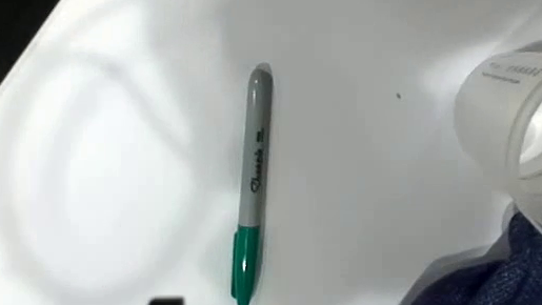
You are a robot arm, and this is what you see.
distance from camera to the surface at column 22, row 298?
Roughly 43.3 cm.
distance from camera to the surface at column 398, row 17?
Roughly 42.9 cm.
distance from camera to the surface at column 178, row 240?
Roughly 43.9 cm.
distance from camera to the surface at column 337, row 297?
Roughly 46.2 cm.
